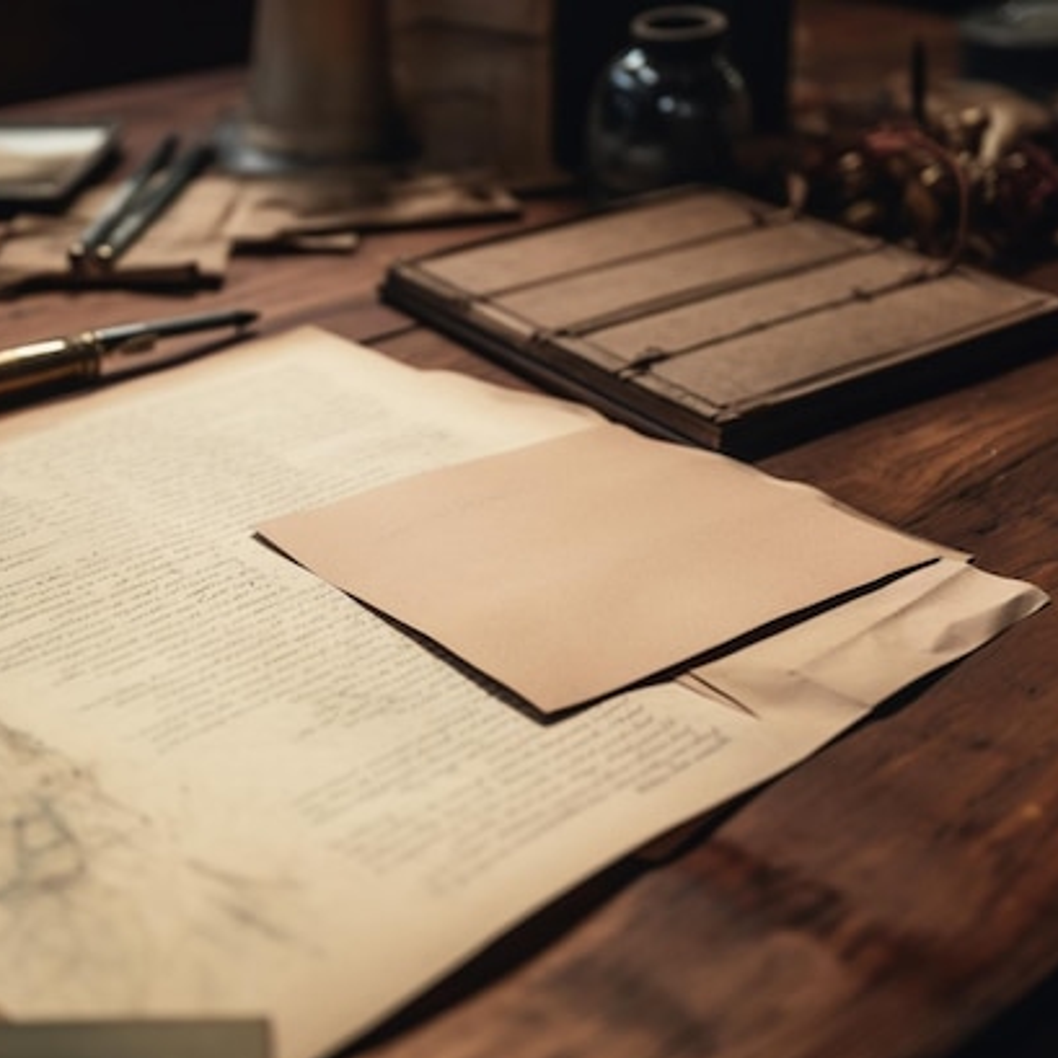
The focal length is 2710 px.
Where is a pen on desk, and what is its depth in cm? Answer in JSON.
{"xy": [40, 366], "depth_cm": 92.8}
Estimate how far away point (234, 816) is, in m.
0.700
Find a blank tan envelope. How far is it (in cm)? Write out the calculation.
Location: (591, 560)
Edge pixels: (280, 549), (937, 554)
Apparent size = √((937 − 280)² + (554 − 549)²) = 657 px
Physical size ≈ 19.6 cm
Distance = focal length × physical size / apparent size = 2710 × 19.6 / 657 = 80.8 cm
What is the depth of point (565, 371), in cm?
92.8
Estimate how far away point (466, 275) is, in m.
0.993
